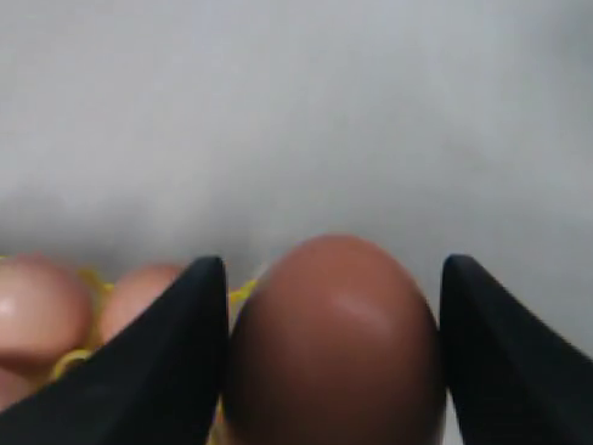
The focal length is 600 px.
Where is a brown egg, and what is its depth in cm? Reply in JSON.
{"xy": [334, 379], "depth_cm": 9.8}
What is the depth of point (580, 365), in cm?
7.9
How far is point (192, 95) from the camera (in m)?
0.416
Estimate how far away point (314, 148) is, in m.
0.392
